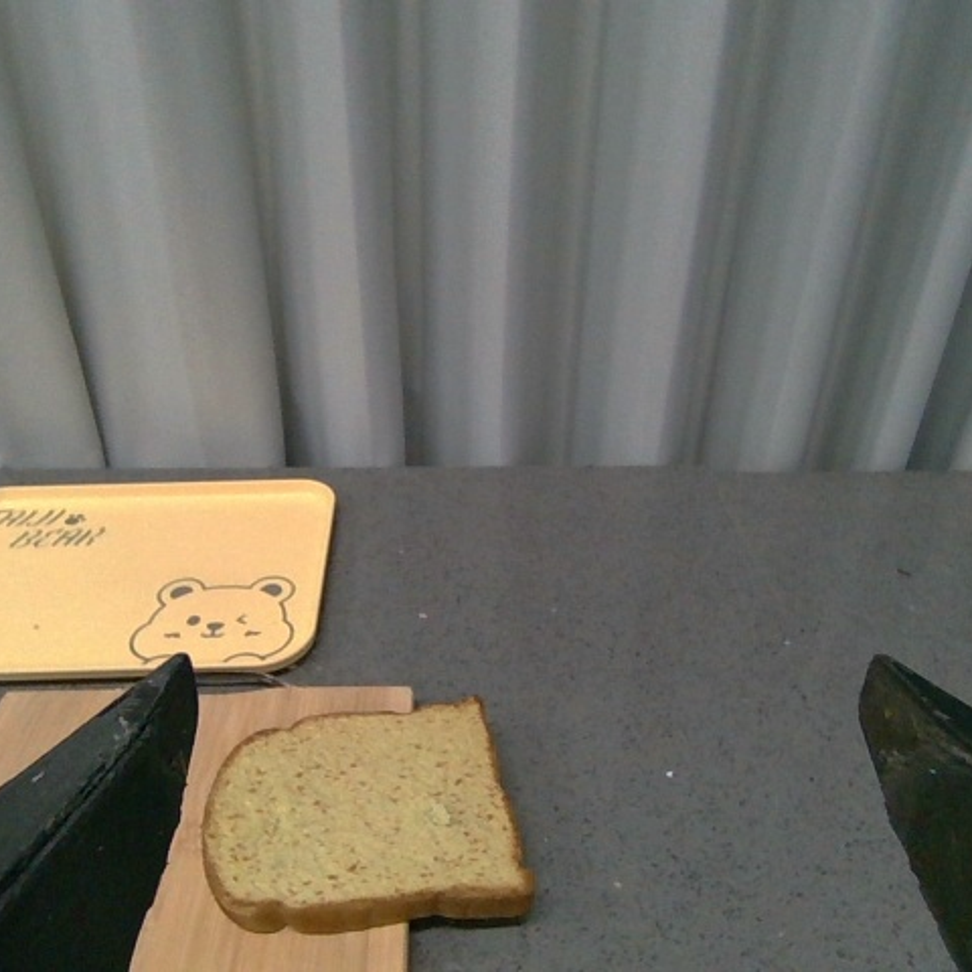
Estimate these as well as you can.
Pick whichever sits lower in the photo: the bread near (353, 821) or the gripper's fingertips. the bread near (353, 821)
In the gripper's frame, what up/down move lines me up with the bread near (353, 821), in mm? down by 254
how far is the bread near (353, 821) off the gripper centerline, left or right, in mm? left by 53
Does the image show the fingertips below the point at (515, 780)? no
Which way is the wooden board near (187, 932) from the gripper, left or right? left
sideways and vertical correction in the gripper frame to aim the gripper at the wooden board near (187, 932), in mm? left by 122, then down by 273
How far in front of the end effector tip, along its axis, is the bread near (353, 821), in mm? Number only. 176
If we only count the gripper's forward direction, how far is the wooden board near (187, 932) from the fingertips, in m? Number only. 0.132
